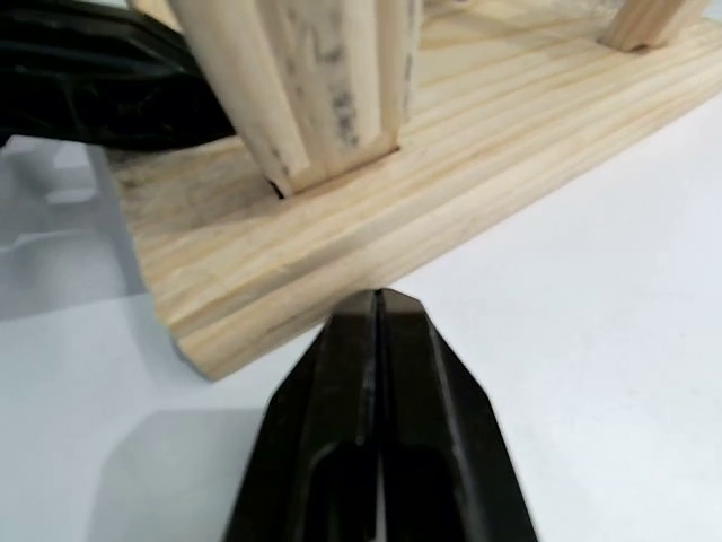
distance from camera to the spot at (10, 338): 10 centimeters
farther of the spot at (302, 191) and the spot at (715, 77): the spot at (715, 77)
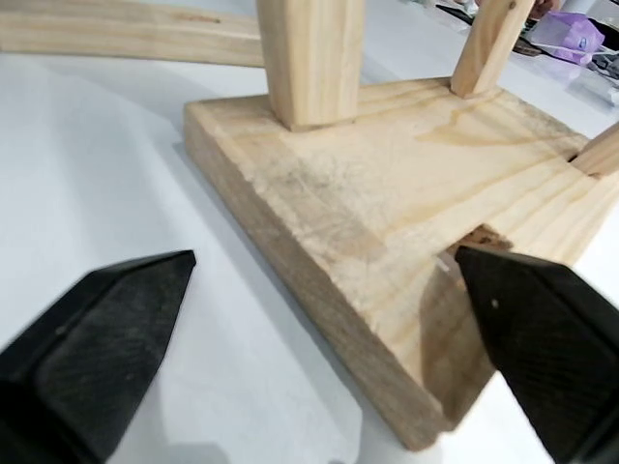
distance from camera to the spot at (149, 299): 7 centimeters
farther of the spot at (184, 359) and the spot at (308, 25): the spot at (308, 25)
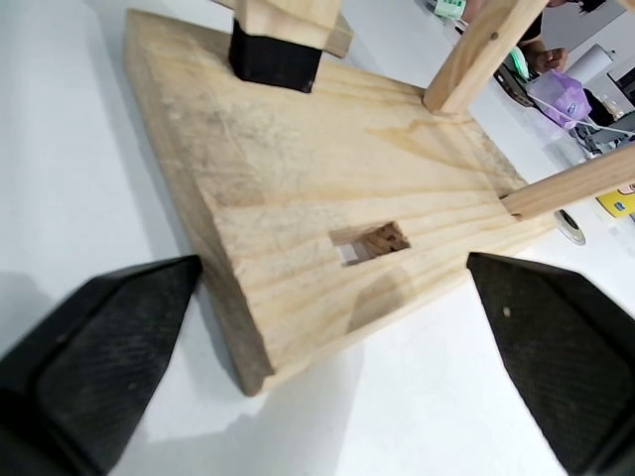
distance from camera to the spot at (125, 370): 6 centimeters
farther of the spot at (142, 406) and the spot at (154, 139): the spot at (154, 139)
